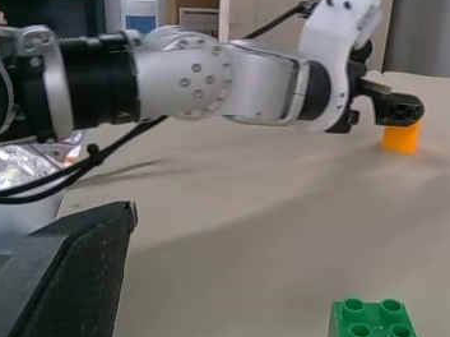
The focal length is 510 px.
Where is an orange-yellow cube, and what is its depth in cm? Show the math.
Position in the image: (399, 138)
Endpoints: (384, 137), (418, 137)
Size in pixels = 418 − 384 = 34 px
Real size ≈ 3.3 cm
Depth = focal length × real size ÷ size in pixels = 510 × 3.3 ÷ 34 = 49.5 cm
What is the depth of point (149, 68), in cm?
30.4
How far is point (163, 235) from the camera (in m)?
0.327
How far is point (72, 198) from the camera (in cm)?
36.2
